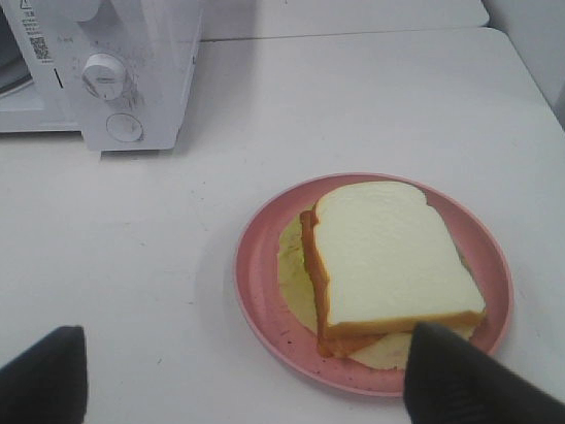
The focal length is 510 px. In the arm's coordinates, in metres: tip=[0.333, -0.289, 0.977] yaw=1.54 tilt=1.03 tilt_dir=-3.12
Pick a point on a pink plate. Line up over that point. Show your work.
Pink plate: at (262, 280)
Where the gripper would land: below the image
Error right in the image ~ -0.001 m
Error up in the image ~ 0.179 m
Image right, in the arm's axes = (cos(yaw), sin(yaw)) = (cos(1.54), sin(1.54)) = (0.031, 1.000)
Image up, in the arm's axes = (-sin(yaw), cos(yaw)) = (-1.000, 0.031)
Move = error right * image right + error up * image up = -0.001 * (0.031, 1.000) + 0.179 * (-1.000, 0.031) = (-0.179, 0.005) m
Goal = tip + move = (0.333, -0.289) + (-0.179, 0.005) = (0.154, -0.284) m
Length of the move = sqrt((-0.179)**2 + 0.005**2) = 0.179 m
Lined up already (within 0.02 m)? 0.179 >= 0.02, so no
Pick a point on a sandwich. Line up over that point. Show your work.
Sandwich: at (391, 263)
Where the gripper would land: below the image
Error right in the image ~ 0.094 m
Error up in the image ~ 0.159 m
Image right, in the arm's axes = (cos(yaw), sin(yaw)) = (cos(1.54), sin(1.54)) = (0.031, 1.000)
Image up, in the arm's axes = (-sin(yaw), cos(yaw)) = (-1.000, 0.031)
Move = error right * image right + error up * image up = 0.094 * (0.031, 1.000) + 0.159 * (-1.000, 0.031) = (-0.156, 0.099) m
Goal = tip + move = (0.333, -0.289) + (-0.156, 0.099) = (0.177, -0.190) m
Length of the move = sqrt((-0.156)**2 + 0.099**2) = 0.185 m
Lined up already (within 0.02 m)? 0.185 >= 0.02, so no
